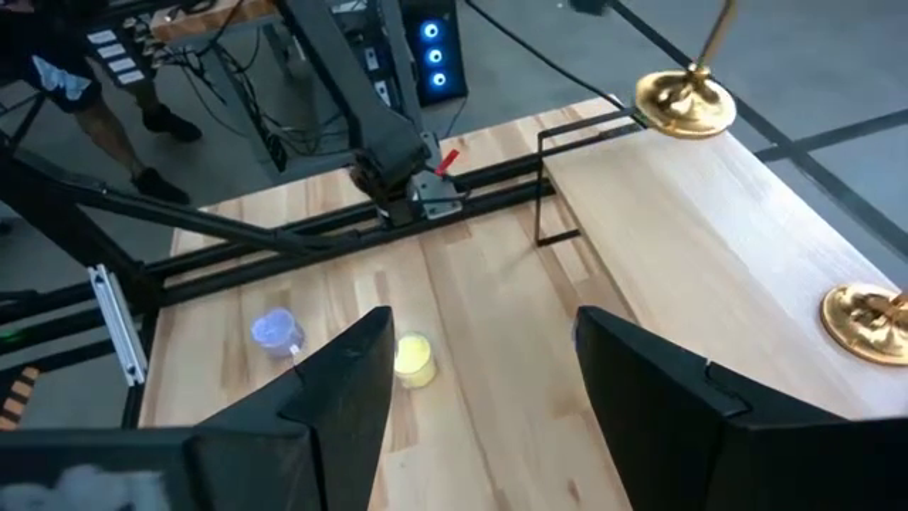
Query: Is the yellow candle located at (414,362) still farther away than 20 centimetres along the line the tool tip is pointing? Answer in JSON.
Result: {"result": true}
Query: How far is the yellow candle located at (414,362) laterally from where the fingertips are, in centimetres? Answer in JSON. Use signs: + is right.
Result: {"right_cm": -5.0}
